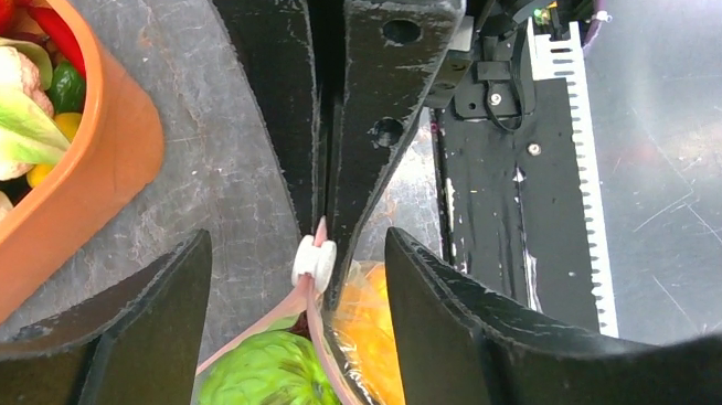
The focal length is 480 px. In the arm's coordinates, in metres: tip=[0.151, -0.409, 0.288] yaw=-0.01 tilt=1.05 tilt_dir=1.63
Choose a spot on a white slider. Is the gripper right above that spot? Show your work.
White slider: pixel (314, 262)
Where the gripper would land: (296, 236)
Gap right in the picture ≈ 0.007 m
Gap up in the picture ≈ -0.008 m
Picture right, in the arm's axes = (cos(yaw), sin(yaw)) = (cos(-0.01), sin(-0.01)) = (1.000, -0.010)
Picture up, in the arm's axes = (-sin(yaw), cos(yaw)) = (0.010, 1.000)
Move = gap right × picture right + gap up × picture up = 0.007 × (1.000, -0.010) + (-0.008) × (0.010, 1.000) = (0.007, -0.008) m
Goal = tip + move = (0.151, -0.409) + (0.007, -0.008) = (0.158, -0.417) m
Length of the move = √(0.007² + (-0.008)²) = 0.011 m
Lined up (within 0.02 m)? 0.011 < 0.02, so yes
